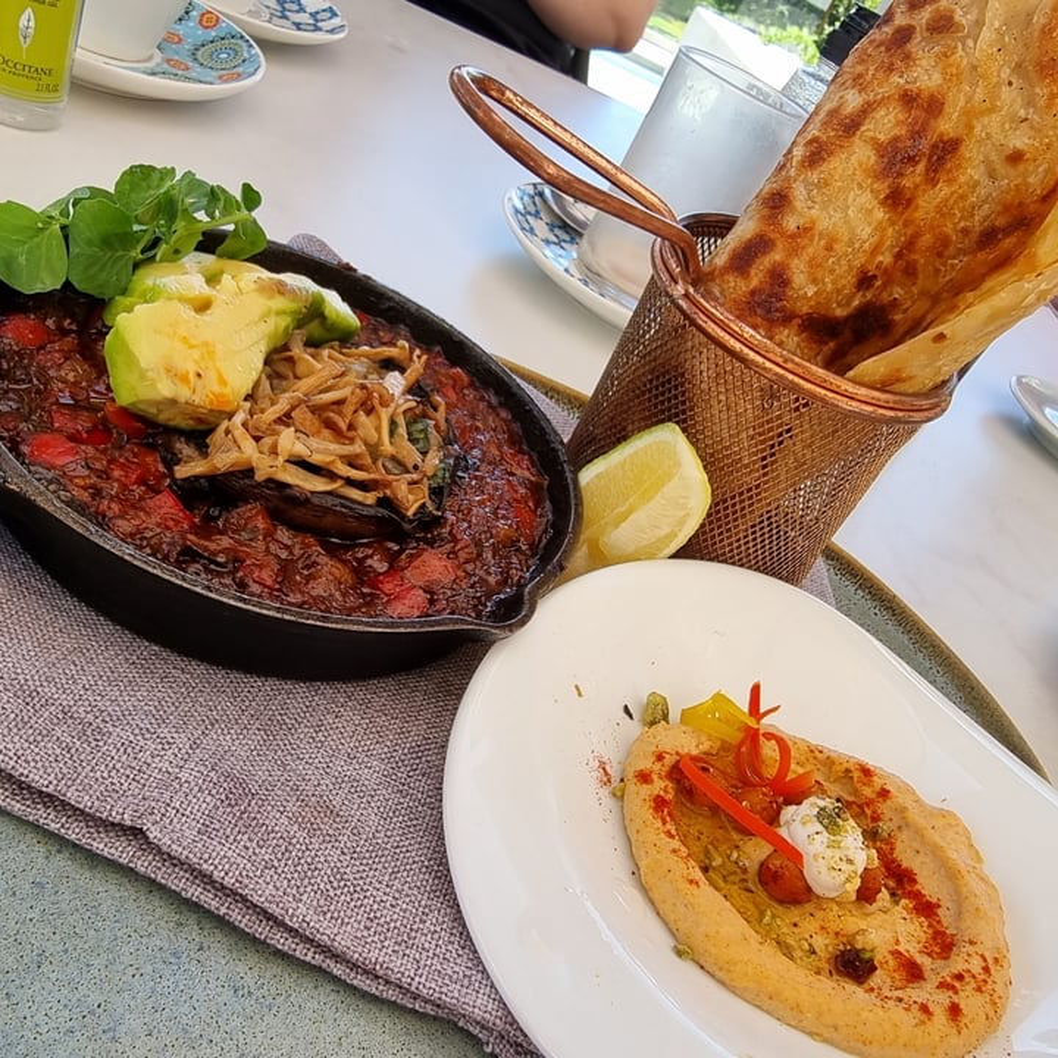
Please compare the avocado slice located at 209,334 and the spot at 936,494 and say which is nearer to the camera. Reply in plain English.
Should be the avocado slice located at 209,334.
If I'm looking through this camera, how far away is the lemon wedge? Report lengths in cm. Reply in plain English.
Approximately 47.6 centimeters.
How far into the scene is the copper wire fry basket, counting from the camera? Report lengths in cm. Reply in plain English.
Looks like 48.2 centimeters.
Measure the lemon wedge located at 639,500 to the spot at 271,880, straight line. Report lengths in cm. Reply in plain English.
About 15.8 centimeters.
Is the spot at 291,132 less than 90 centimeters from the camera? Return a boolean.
True
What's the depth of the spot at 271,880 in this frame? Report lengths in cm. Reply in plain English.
I'd estimate 37.9 centimeters.
